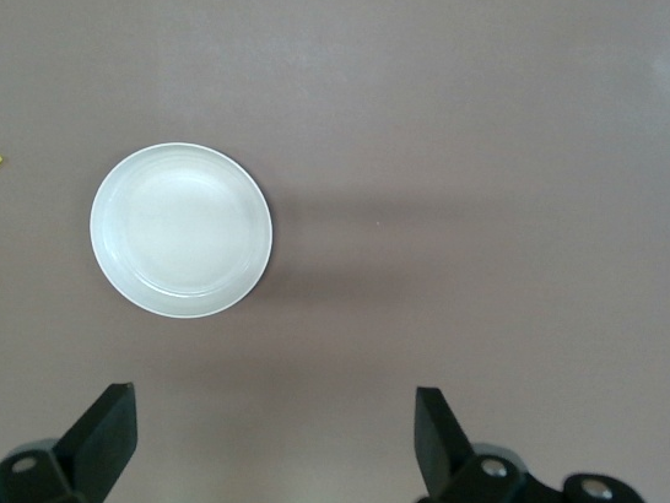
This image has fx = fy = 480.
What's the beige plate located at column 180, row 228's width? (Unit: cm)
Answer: 20.1 cm
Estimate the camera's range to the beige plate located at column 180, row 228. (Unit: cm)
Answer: 54.1 cm
